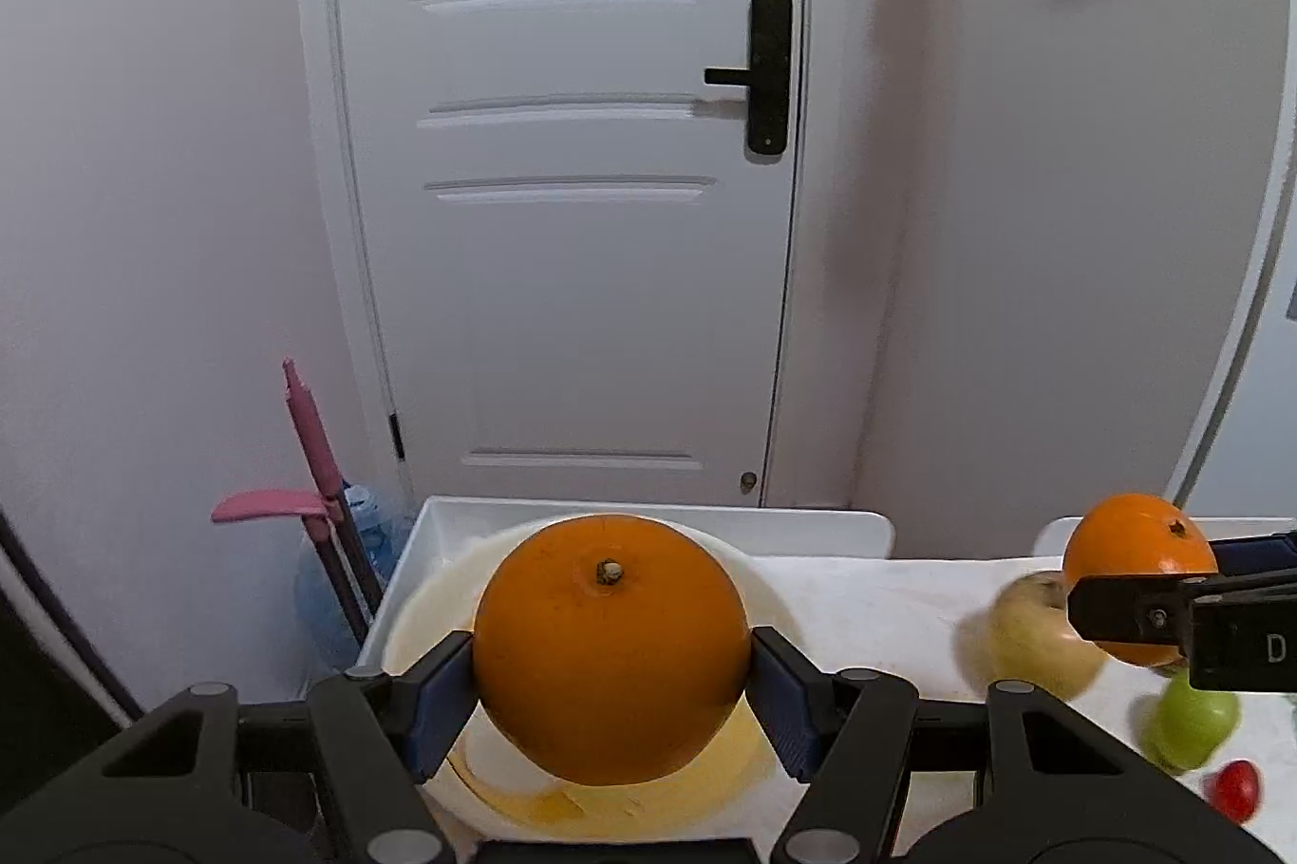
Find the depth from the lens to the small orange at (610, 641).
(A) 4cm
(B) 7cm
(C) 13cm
(C) 13cm

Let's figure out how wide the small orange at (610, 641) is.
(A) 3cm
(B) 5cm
(B) 5cm

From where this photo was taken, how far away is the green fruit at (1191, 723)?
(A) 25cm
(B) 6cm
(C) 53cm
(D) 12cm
(A) 25cm

